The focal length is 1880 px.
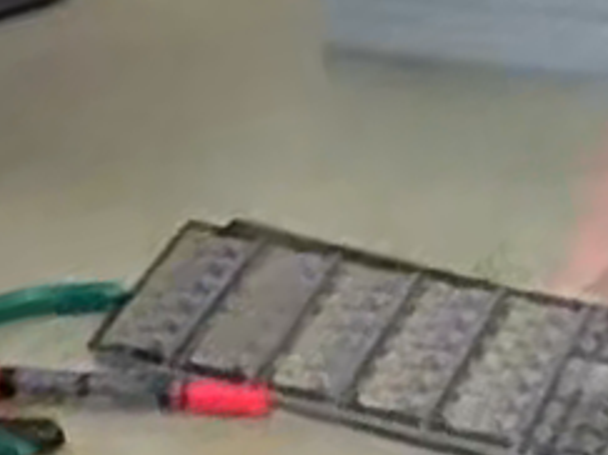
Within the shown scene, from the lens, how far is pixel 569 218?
68.3cm

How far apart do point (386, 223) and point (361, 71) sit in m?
0.088

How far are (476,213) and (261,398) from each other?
13.8 centimetres

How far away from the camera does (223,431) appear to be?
59.0 centimetres

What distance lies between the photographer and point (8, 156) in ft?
2.403

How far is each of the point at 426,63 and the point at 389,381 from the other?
19.5 cm

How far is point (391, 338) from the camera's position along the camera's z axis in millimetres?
615

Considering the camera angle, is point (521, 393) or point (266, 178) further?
point (266, 178)

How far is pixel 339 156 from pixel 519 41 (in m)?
0.082

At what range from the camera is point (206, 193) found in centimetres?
72.1

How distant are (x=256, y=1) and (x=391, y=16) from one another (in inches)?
3.07

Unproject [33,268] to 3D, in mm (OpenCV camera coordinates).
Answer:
(-102, 16, 708)

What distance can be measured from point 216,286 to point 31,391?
0.257 ft

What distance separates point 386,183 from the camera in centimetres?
71.4

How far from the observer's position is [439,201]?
704 millimetres

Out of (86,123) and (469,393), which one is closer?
(469,393)

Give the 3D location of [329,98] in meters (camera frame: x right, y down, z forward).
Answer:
(0.010, -0.051, 0.750)

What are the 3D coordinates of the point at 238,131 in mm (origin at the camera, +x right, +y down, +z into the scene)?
(-26, -38, 739)

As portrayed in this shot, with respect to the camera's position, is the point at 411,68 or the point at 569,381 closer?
the point at 569,381

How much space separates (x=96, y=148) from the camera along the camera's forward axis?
2.406ft

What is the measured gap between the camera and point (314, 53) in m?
0.777
